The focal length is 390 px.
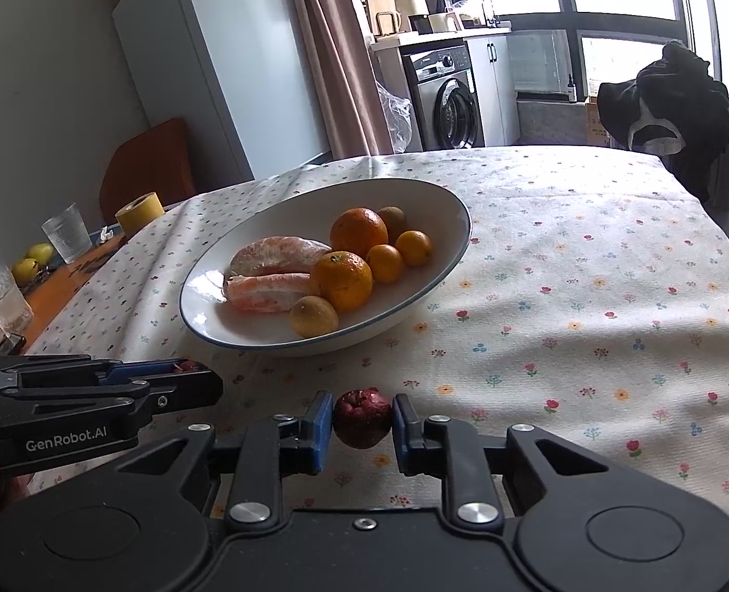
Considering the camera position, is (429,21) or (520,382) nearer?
(520,382)

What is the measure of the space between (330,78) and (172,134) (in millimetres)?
537

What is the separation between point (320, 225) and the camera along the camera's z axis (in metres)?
0.333

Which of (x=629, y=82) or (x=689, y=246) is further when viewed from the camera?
(x=629, y=82)

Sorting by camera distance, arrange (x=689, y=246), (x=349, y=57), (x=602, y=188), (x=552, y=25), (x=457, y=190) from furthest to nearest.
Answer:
(x=552, y=25) > (x=349, y=57) > (x=457, y=190) > (x=602, y=188) > (x=689, y=246)

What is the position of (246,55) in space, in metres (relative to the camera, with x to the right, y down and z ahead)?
(-0.335, -0.691, 0.917)

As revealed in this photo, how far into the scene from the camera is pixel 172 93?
1006mm

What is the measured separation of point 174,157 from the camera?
1029 mm

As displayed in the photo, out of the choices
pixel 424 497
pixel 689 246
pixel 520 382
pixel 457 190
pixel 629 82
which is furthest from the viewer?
pixel 629 82

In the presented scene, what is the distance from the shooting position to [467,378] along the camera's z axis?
187 millimetres

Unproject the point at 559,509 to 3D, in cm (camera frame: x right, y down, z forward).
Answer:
(3.3, 3.5, 5.2)

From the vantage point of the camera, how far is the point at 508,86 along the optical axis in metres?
2.213

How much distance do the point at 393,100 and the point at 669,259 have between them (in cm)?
137.1

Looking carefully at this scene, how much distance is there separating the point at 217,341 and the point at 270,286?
6.7 cm

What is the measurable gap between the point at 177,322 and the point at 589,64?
9.319ft

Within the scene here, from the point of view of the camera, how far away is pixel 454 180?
39.5cm

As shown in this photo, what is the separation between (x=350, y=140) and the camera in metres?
1.241

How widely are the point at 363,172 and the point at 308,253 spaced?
0.223m

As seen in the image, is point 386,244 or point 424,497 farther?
point 386,244

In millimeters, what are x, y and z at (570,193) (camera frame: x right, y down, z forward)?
(189, -96, 313)

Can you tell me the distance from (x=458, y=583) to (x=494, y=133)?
8.090 feet

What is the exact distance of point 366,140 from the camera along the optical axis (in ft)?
4.150

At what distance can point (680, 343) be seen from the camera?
15.5 centimetres
